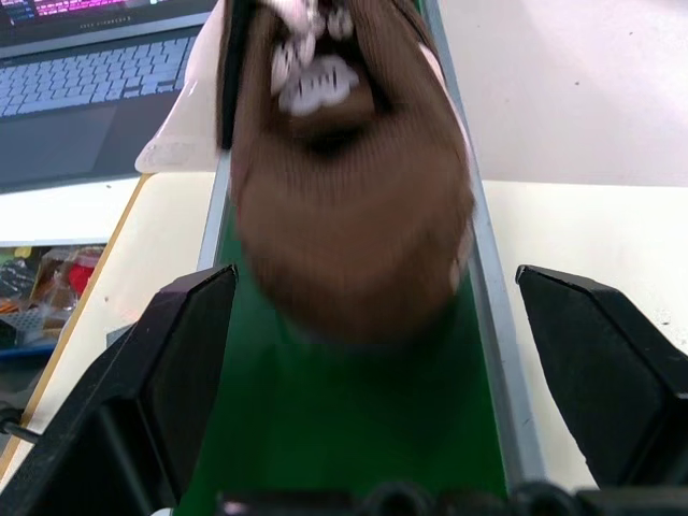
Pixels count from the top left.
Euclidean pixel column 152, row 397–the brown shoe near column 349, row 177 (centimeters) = 6.2
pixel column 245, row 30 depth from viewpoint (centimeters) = 12.1
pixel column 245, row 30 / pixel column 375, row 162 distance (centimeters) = 6.0
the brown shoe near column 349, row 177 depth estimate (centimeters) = 10.0
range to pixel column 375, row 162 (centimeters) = 10.0
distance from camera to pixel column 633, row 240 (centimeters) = 16.3
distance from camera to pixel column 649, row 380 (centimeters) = 6.3
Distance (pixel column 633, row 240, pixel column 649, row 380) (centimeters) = 12.4
